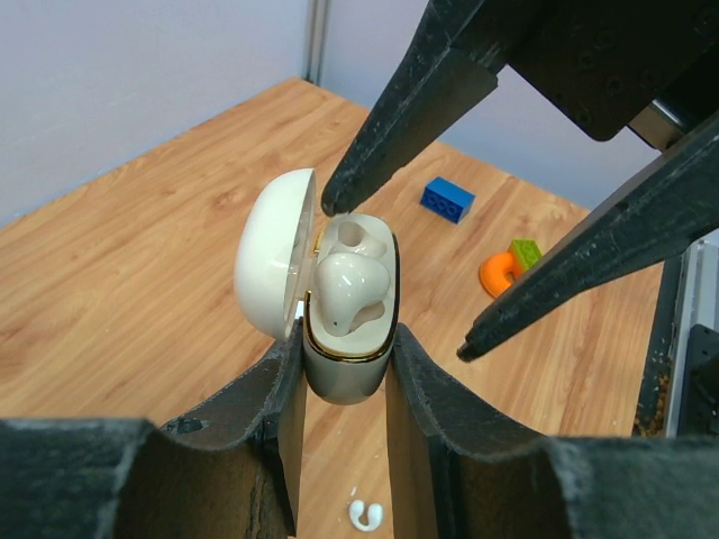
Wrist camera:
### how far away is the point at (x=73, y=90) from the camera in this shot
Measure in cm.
55.2 centimetres

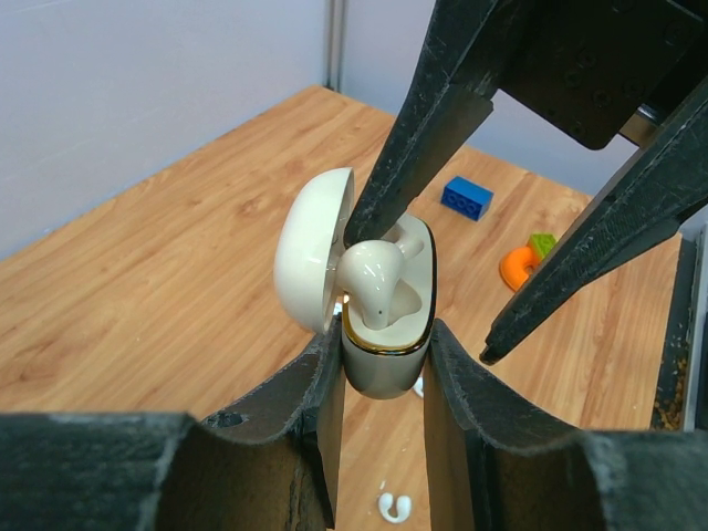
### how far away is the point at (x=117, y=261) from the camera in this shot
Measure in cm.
58.1 centimetres

